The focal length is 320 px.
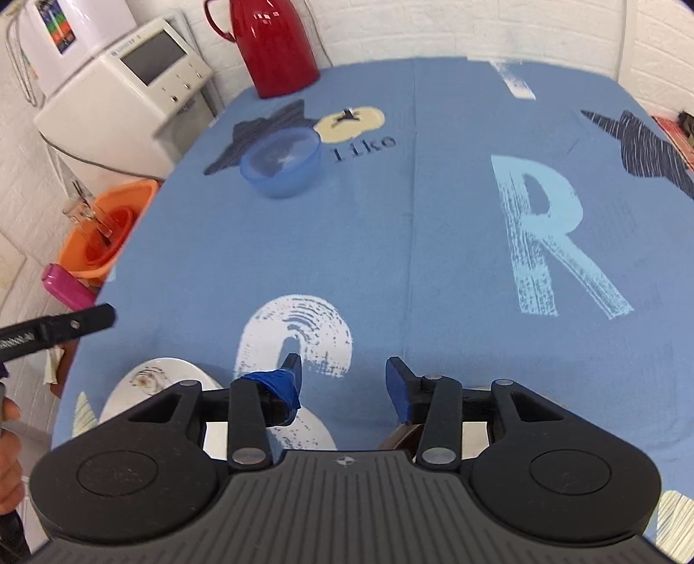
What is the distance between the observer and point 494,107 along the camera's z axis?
1.279 feet

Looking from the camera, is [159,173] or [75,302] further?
[159,173]

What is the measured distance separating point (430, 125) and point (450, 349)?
30.7 cm

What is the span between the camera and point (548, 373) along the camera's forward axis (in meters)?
0.201

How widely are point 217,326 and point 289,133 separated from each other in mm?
251

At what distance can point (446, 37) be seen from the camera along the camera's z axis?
497mm

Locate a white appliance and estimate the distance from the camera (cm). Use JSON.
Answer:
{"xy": [126, 86], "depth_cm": 42.9}

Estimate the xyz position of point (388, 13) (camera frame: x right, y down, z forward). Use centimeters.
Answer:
(8.4, -53.8, 47.5)

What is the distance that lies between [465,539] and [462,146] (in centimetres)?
39.7

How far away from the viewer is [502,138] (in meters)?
0.348

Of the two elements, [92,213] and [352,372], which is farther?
[92,213]

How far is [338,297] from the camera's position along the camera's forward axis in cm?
27.8

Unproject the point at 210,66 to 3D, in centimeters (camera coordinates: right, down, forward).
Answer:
(-33.6, -53.2, 61.4)

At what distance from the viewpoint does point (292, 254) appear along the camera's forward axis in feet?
1.038

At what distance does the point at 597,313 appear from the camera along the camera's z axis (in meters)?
0.211

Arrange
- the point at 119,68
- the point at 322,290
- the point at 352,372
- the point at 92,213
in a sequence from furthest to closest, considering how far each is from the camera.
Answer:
the point at 92,213
the point at 119,68
the point at 322,290
the point at 352,372

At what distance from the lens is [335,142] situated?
41.0cm

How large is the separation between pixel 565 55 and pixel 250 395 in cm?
79.1
